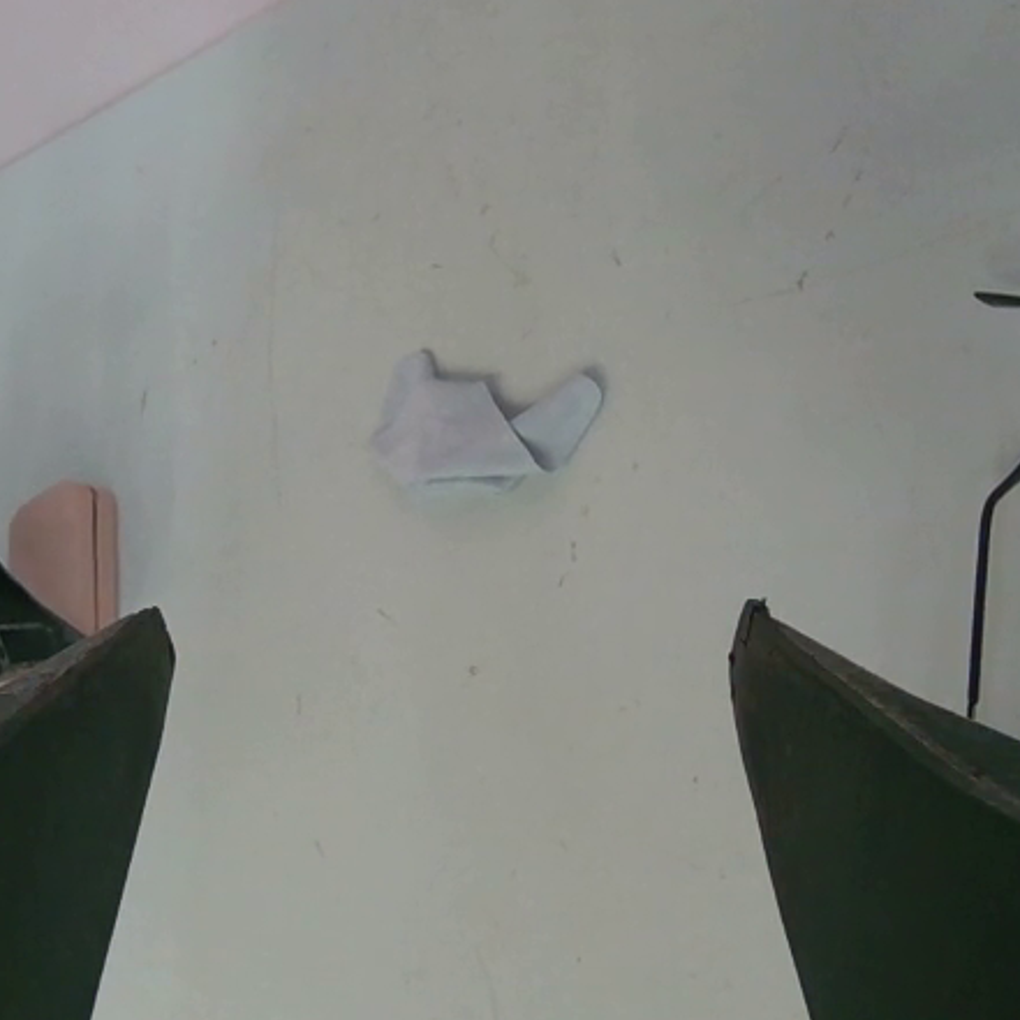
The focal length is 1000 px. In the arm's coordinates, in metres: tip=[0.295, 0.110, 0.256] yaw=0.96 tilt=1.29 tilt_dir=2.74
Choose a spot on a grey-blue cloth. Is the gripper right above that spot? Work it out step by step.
Grey-blue cloth: pixel (452, 447)
Going straight down, the gripper lands at: (873, 764)
Offset right in the image ≈ -0.161 m
Offset up in the image ≈ 0.148 m
Image right, in the arm's axes = (cos(yaw), sin(yaw)) = (cos(0.96), sin(0.96)) = (0.574, 0.819)
Image up, in the arm's axes = (-sin(yaw), cos(yaw)) = (-0.819, 0.574)
Move = offset right × image right + offset up × image up = -0.161 × (0.574, 0.819) + 0.148 × (-0.819, 0.574) = (-0.214, -0.047) m
Target = tip + move = (0.295, 0.110) + (-0.214, -0.047) = (0.081, 0.063) m
Distance to move = √((-0.214)² + (-0.047)²) = 0.219 m
Lined up (within 0.02 m)? 0.219 ≥ 0.02, so no
